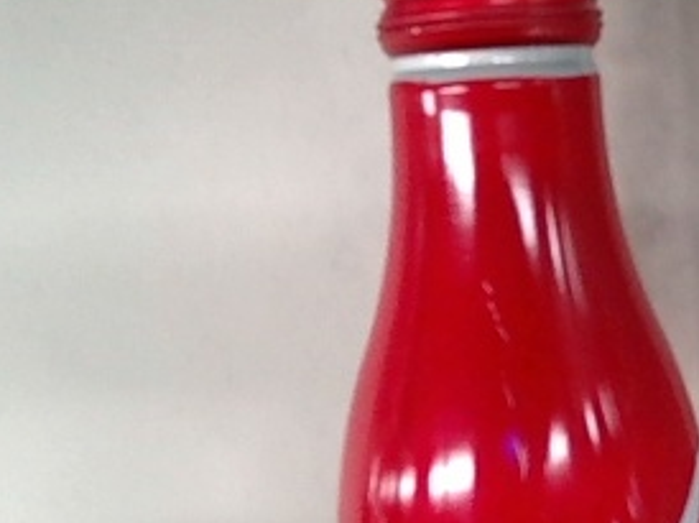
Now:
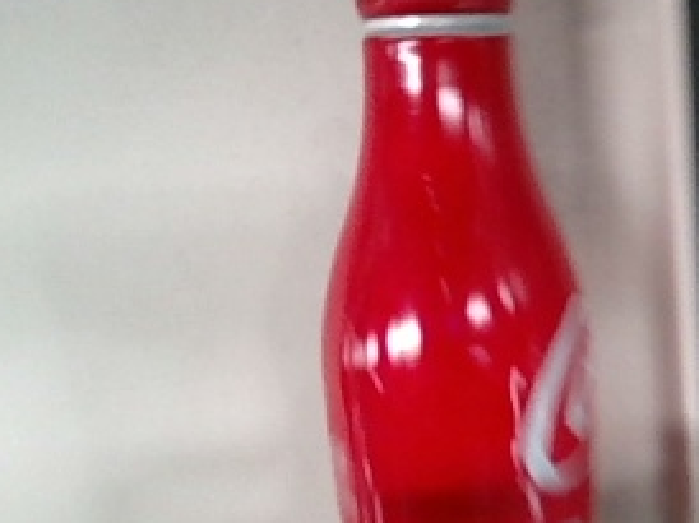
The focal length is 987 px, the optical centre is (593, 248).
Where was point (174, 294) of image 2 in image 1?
[190, 361]
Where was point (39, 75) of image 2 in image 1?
[31, 92]
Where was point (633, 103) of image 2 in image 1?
out of view
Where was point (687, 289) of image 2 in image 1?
out of view
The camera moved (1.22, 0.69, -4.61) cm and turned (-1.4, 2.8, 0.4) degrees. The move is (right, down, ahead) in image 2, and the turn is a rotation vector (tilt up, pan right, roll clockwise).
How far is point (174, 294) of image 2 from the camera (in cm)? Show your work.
Match in image 1: (190, 361)
Lens distortion: small
With the camera's turn undone = (190, 361) rotated by (1.4, -2.8, -0.4) degrees = (134, 342)
Shift in y = 342 − 294 = 48 px
Pixels from centre = 342 − 248 = 94 px
Depth = (focal length × move down − pixels from centre × move ahead) / shift = (987 × 0.69 − 94 × (-4.61)) / 48 = (681.03 − (-433.34)) / 48 = 1114.37 / 48 = 23.2 cm
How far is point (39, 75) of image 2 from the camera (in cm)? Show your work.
Match in image 1: (31, 92)
Lens distortion: small
With the camera's turn undone = (31, 92) rotated by (1.4, -2.8, -0.4) degrees = (-39, 66)
Shift in x = -39 − 39 = -78 px
Pixels from centre = -39 − 593 = -632 px
Depth = (focal length × move right − pixels from centre × move ahead) / shift = (987 × 1.22 − (-632) × (-4.61)) / (-78) = (1204.14 − 2913.52) / (-78) = -1709.38 / (-78) = 21.9 cm
